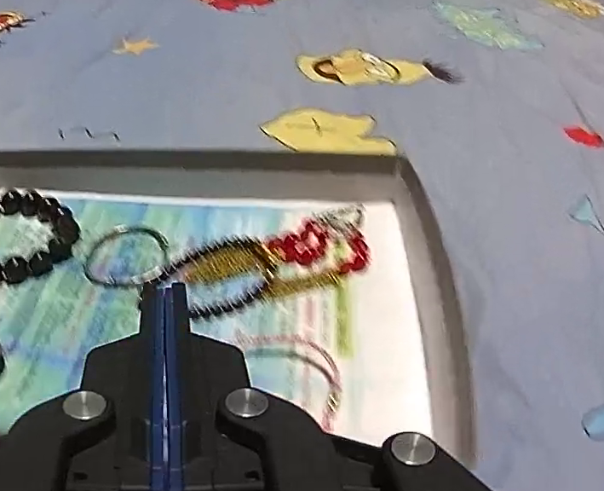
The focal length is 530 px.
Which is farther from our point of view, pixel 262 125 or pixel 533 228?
pixel 262 125

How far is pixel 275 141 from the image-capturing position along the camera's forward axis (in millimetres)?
371

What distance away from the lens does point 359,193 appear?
1.038 feet

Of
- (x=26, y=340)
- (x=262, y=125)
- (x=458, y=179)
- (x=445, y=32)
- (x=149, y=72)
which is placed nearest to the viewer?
(x=26, y=340)

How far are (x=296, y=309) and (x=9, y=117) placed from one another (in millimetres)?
312

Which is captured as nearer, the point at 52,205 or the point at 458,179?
the point at 52,205

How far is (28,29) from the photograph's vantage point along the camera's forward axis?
547 millimetres

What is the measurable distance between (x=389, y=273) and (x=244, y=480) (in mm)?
213

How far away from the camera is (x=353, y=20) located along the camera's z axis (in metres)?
0.593

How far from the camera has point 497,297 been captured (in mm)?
268

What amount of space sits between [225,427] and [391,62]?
18.81 inches

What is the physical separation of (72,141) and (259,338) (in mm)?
228

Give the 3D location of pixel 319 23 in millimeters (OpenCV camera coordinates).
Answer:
(29, -256, 578)

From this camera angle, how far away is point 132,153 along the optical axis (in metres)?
0.301

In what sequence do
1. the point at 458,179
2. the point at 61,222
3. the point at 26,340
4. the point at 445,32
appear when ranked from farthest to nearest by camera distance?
the point at 445,32 > the point at 458,179 > the point at 61,222 > the point at 26,340

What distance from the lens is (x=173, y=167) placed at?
0.307 metres

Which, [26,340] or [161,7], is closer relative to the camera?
[26,340]

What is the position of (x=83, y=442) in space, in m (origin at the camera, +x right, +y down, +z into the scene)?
(-0.032, 0.032, 0.073)

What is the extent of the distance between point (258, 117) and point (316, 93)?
6.8 cm

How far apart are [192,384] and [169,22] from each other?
0.574 metres

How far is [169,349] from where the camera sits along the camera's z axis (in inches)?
3.95

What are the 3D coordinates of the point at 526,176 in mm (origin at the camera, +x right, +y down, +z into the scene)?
(167, -44, 356)

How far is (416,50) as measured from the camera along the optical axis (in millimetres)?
527
